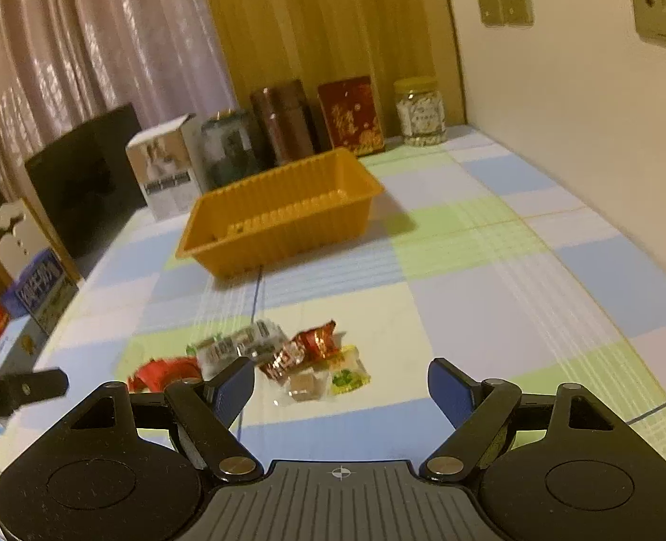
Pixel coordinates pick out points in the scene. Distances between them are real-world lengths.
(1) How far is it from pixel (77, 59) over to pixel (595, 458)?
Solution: 2.020 meters.
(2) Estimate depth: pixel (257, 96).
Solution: 0.635 meters.
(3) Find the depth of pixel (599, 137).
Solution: 0.343 meters.
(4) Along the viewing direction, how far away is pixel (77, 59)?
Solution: 1.157 meters.
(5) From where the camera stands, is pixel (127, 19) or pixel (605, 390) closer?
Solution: Pixel (605, 390).
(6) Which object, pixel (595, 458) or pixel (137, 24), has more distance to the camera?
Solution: Pixel (137, 24).
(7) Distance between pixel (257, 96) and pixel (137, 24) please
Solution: 1.225 meters.
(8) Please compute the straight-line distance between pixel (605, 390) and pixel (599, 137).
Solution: 0.331 meters.
